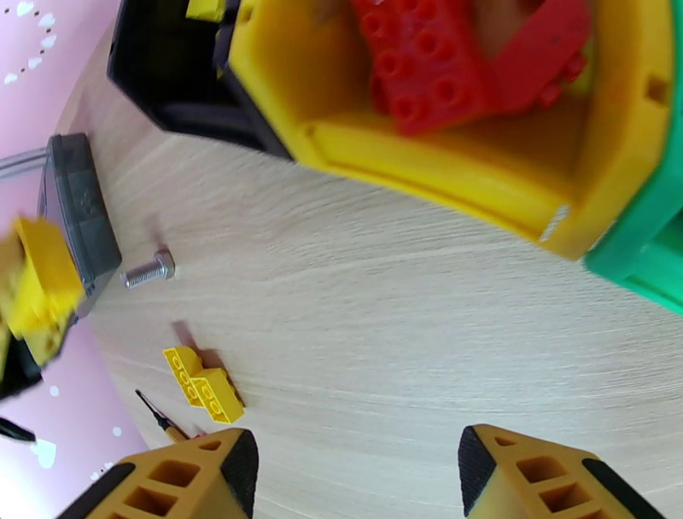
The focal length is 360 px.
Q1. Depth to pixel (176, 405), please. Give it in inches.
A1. 15.5 in.

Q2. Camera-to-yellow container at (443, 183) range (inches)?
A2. 4.6 in.

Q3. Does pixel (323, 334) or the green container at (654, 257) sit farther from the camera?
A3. Pixel (323, 334).

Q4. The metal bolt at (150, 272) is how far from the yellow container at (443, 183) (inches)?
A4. 10.1 in.

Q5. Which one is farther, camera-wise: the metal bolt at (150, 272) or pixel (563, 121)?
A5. The metal bolt at (150, 272).

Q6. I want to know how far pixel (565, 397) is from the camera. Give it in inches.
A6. 6.0 in.

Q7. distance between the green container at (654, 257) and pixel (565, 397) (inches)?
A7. 4.0 in.

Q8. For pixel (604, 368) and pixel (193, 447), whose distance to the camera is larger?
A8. Pixel (604, 368).

